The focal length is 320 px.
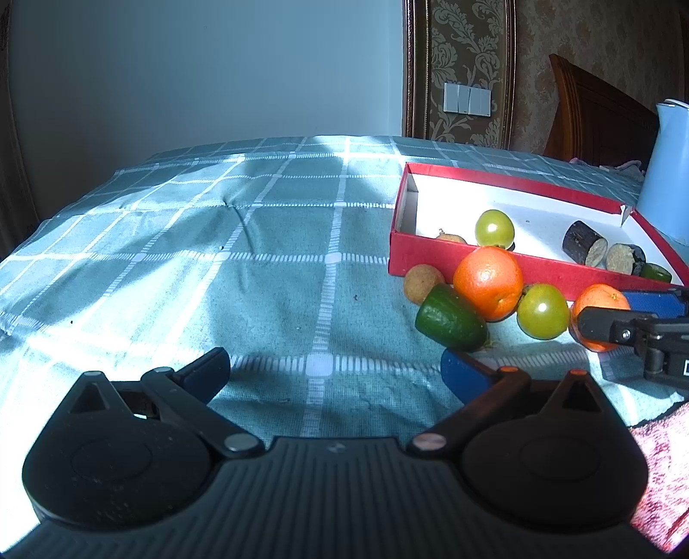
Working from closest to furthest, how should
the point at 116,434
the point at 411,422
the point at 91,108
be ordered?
the point at 116,434 → the point at 411,422 → the point at 91,108

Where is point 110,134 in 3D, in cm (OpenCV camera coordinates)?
(-65.8, -40.0, 69.9)

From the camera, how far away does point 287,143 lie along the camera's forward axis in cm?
60.2

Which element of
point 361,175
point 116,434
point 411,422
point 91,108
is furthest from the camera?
point 91,108

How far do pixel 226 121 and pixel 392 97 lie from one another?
468 mm

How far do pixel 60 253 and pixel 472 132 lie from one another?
1033 mm

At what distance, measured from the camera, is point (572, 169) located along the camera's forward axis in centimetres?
56.5

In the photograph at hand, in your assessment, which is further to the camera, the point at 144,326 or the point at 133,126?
the point at 133,126

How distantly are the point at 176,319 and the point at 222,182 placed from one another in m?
0.276

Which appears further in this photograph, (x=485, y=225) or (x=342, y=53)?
(x=342, y=53)

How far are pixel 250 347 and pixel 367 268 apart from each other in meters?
0.104

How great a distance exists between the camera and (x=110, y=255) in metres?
0.258

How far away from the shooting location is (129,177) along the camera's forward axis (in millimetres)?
490

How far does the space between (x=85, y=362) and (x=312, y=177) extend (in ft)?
1.137

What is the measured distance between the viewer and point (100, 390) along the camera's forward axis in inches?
2.83

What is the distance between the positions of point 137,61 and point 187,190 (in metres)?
0.627

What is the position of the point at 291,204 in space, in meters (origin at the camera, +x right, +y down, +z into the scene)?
(-0.048, -0.072, 0.338)

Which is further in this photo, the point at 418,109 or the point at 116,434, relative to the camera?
the point at 418,109

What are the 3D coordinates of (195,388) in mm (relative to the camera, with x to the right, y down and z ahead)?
(-51, 42, 102)

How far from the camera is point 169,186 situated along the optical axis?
417 millimetres

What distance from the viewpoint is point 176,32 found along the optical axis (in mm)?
603

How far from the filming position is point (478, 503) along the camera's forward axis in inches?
1.62

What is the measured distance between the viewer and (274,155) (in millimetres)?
514
